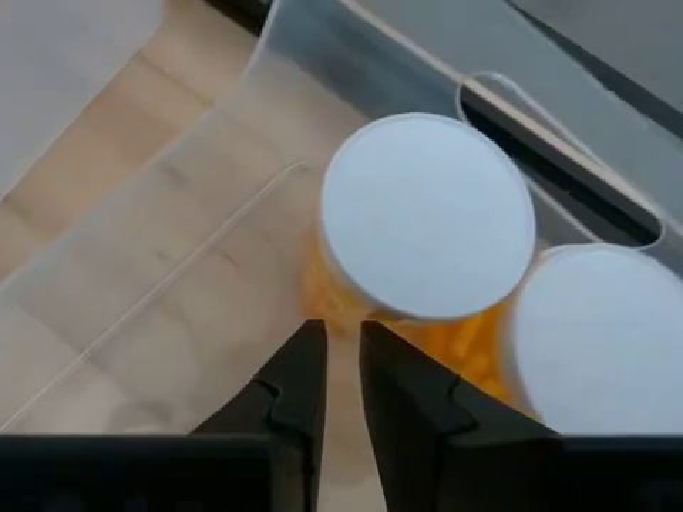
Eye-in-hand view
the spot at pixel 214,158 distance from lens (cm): 16
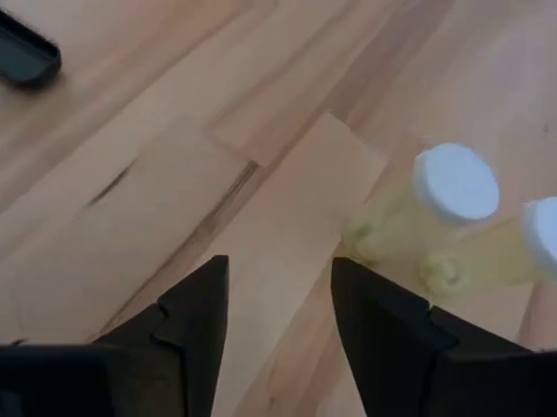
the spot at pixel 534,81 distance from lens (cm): 26
